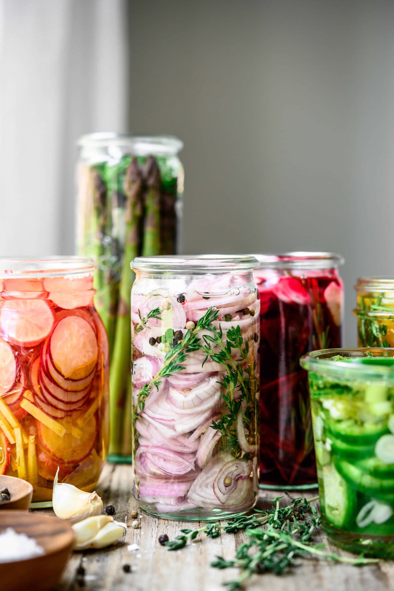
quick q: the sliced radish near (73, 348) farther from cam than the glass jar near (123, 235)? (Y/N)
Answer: N
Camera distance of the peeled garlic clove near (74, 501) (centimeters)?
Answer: 48.1 cm
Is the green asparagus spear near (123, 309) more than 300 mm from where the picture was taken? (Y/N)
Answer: Y
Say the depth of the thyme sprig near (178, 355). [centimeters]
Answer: 47.8 cm
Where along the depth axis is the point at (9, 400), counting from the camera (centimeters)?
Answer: 49.6 cm
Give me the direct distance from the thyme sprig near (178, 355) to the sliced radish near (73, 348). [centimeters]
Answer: 6.6 cm
